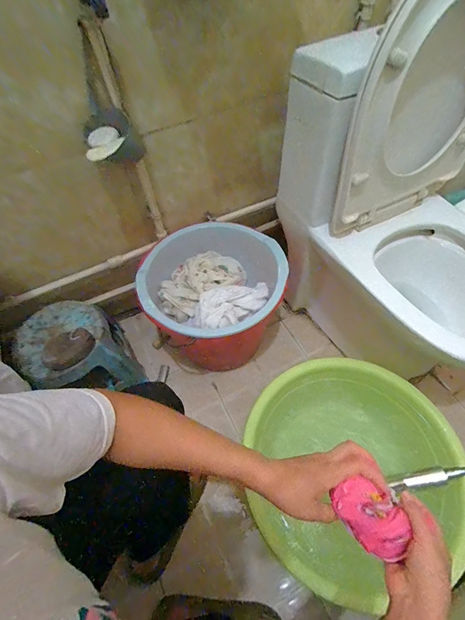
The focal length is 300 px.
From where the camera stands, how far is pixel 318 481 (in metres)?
0.37

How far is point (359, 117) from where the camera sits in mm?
512

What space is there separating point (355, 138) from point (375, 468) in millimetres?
524

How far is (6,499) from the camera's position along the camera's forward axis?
0.752ft

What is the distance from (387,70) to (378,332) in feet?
2.33

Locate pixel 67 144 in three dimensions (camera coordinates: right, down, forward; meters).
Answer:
(-0.367, -0.368, 0.677)

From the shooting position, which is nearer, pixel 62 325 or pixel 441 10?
pixel 441 10

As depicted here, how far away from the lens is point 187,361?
0.98 meters

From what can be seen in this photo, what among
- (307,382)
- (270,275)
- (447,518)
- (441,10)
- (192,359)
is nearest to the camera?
(441,10)

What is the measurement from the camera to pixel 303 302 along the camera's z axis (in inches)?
40.48

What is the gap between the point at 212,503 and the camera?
2.455ft

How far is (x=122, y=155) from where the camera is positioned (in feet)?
2.01

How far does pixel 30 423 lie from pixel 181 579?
0.66m

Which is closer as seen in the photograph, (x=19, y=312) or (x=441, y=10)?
(x=441, y=10)

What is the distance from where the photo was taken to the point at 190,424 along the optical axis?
39.4cm

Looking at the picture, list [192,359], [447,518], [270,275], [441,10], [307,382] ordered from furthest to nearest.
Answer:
1. [192,359]
2. [270,275]
3. [307,382]
4. [447,518]
5. [441,10]

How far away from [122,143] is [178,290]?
1.130 ft

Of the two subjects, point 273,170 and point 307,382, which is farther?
point 273,170

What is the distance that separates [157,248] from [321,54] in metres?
0.53

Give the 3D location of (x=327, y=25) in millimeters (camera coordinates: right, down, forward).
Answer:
(213, -636, 680)

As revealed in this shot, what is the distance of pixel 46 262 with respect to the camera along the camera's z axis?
2.671 ft

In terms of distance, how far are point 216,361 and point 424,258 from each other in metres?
0.64

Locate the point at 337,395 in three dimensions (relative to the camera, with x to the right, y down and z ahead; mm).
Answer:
(262, 214, 759)
